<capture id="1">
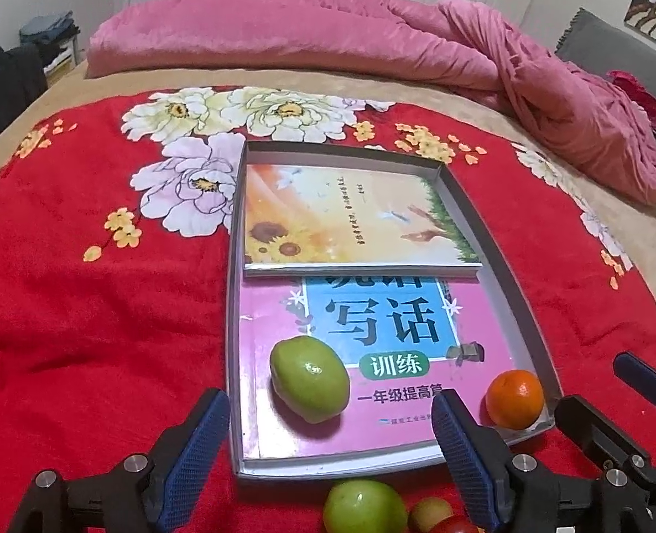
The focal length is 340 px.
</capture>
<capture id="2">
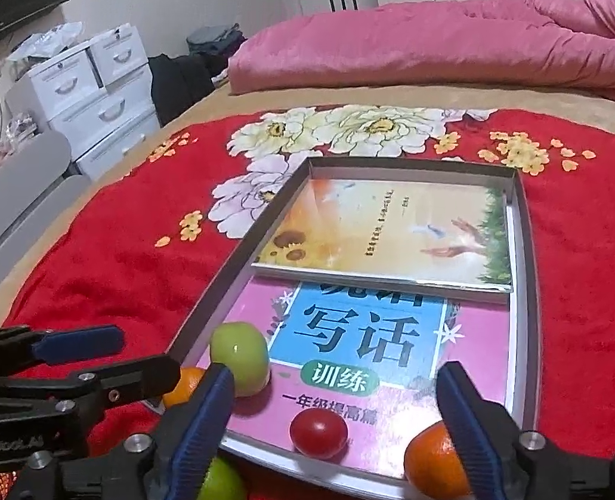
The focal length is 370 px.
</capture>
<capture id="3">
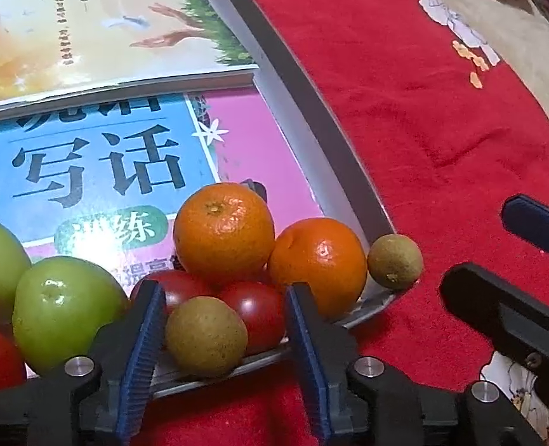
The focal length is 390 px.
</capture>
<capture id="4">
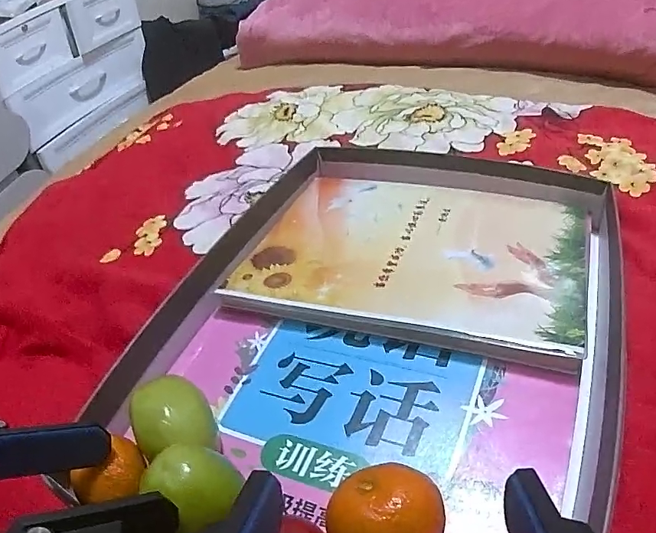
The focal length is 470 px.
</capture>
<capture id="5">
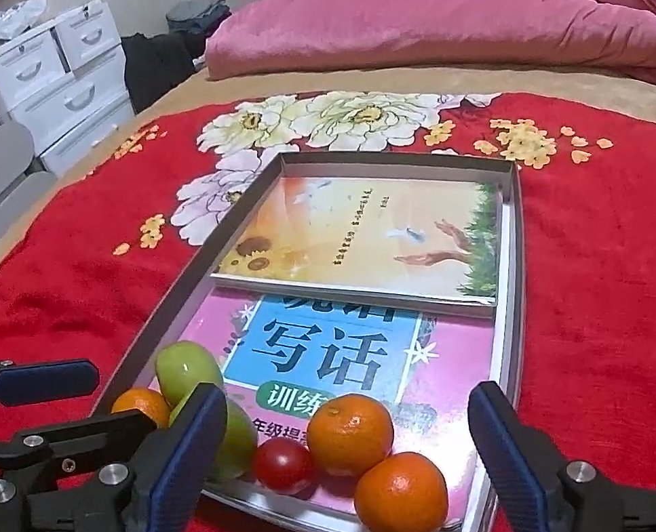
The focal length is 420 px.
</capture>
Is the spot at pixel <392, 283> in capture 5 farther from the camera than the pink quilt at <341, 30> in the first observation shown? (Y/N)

N

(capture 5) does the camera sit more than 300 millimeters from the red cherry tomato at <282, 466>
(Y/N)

N

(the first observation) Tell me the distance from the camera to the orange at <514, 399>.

roughly 180 millimeters

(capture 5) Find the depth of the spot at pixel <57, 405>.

roughly 251 millimeters

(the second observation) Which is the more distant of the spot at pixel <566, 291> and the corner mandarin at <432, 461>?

the spot at pixel <566, 291>

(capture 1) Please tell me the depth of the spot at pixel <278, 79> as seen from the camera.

roughly 537 millimeters

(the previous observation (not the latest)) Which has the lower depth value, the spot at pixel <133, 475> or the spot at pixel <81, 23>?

the spot at pixel <133, 475>

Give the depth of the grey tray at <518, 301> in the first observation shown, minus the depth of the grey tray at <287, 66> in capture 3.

34 millimeters

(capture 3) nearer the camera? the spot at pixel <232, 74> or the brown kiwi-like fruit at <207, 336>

the brown kiwi-like fruit at <207, 336>

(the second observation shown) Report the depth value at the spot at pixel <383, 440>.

roughly 181 millimeters

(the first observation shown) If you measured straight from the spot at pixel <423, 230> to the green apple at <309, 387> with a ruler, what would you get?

roughly 194 millimeters

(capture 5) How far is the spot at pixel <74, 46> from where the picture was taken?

roughly 1125 millimeters

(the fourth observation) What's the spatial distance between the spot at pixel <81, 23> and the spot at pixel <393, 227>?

roughly 1422 millimeters

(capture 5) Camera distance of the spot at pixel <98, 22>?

roughly 1183 millimeters

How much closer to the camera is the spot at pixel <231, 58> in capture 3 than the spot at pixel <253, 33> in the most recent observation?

507 millimeters

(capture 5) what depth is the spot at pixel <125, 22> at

roughly 1688 millimeters

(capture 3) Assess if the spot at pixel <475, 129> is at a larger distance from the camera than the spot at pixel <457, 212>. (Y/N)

Y

